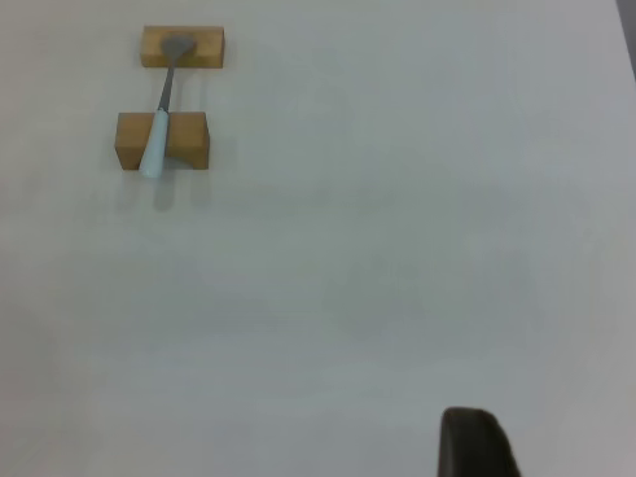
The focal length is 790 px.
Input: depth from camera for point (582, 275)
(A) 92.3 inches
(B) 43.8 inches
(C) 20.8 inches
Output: (C)
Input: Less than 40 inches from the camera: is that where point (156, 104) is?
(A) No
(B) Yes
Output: (B)
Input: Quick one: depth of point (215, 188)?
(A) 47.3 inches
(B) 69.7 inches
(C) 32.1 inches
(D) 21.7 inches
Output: (D)
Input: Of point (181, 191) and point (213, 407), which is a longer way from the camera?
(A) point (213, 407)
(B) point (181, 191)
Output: (B)
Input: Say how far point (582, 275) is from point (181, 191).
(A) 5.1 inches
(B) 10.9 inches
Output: (B)
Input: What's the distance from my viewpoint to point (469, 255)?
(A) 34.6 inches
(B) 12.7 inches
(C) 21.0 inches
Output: (C)
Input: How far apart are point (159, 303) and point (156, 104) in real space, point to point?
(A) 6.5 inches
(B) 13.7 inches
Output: (A)
